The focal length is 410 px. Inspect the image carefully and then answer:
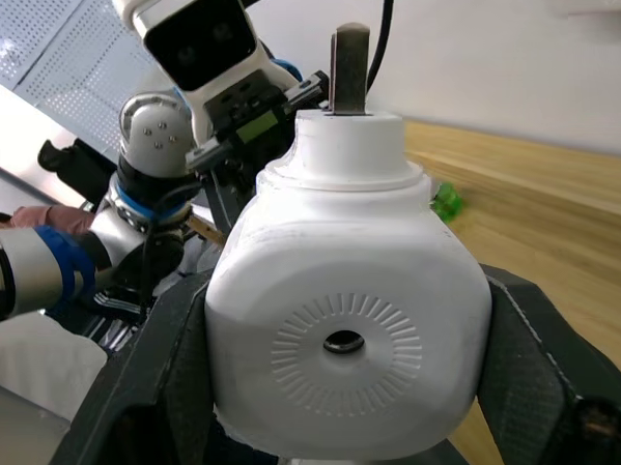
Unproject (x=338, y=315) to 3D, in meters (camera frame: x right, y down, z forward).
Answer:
(0.005, 0.016, 0.078)

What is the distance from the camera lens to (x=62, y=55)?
105.8 cm

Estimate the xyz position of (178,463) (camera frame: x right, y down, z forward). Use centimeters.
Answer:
(-2.1, 3.6, 6.3)

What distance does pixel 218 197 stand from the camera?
0.21 meters

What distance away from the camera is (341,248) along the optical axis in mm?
73

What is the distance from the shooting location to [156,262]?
355mm

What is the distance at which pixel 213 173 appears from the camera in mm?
200

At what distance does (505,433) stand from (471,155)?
49.8 cm

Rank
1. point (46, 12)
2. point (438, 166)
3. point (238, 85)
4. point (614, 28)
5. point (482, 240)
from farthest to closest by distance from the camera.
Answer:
point (46, 12), point (438, 166), point (482, 240), point (614, 28), point (238, 85)

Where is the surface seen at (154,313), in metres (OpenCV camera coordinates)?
(-0.030, 0.015, 0.076)

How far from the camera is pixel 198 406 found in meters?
0.07

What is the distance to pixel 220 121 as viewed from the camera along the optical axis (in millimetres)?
187

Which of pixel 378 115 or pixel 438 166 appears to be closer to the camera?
pixel 378 115

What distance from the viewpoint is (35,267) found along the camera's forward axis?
0.29 meters

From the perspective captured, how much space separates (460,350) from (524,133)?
1.562 ft

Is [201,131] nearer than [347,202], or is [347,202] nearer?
[347,202]

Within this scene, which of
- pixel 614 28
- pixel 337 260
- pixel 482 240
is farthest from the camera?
pixel 482 240

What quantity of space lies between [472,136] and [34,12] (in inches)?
43.73

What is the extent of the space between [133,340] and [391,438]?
5.7 cm

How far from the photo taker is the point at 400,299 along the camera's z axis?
0.250 ft

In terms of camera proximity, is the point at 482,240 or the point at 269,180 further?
the point at 482,240

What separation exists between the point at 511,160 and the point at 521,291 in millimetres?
449

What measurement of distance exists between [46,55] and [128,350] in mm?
1284
